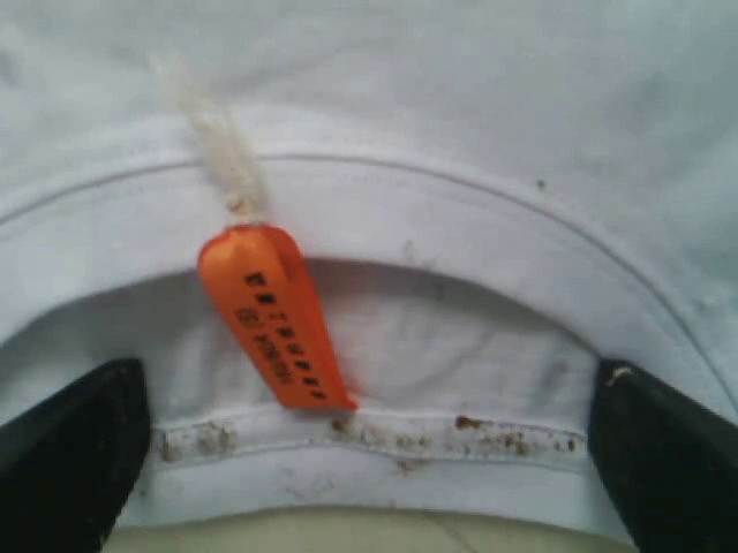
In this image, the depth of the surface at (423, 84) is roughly 9cm.
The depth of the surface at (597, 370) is 12cm.
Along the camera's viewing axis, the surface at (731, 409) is 12cm out.
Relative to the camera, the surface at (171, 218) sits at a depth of 10cm.
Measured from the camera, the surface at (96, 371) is 11cm away.
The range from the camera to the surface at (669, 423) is 9cm.
